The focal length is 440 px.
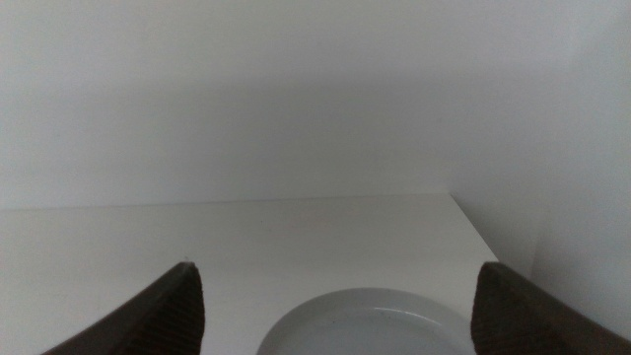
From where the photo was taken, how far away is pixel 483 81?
601 mm

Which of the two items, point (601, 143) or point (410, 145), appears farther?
point (410, 145)

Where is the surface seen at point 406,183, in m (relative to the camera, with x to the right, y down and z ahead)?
(0.144, 0.006, 0.655)

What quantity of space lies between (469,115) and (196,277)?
57.6cm

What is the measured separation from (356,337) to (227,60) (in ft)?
1.264

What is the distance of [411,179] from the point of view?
65.3 centimetres

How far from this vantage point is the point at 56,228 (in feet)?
1.968

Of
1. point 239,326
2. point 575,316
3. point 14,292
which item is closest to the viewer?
point 575,316

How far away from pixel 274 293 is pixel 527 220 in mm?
438

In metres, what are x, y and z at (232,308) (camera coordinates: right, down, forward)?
(-0.074, 0.123, 0.428)

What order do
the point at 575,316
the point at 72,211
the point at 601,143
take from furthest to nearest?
the point at 72,211, the point at 601,143, the point at 575,316

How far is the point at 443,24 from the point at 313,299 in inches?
15.29

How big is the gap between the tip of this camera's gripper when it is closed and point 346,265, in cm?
38.1

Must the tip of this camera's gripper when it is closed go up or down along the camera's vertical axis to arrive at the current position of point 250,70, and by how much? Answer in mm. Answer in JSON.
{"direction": "up", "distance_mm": 177}

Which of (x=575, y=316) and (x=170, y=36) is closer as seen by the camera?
(x=575, y=316)

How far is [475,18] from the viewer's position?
0.570 metres

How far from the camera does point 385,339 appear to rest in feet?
1.241

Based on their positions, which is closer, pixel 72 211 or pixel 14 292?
pixel 14 292

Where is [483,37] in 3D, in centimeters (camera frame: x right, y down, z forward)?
(22.6, -18.4, 57.9)

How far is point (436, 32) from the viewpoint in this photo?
1.888 feet

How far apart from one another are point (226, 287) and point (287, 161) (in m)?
0.232

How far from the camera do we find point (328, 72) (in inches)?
23.33

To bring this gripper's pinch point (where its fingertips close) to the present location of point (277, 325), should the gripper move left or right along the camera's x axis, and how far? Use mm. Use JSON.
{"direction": "left", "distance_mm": 34}

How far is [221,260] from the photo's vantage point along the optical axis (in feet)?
1.678

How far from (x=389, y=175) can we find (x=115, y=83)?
398 millimetres

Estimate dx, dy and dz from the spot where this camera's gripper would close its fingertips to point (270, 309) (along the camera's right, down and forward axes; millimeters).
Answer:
(-44, 91, 306)

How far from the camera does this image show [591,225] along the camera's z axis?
22.23 inches
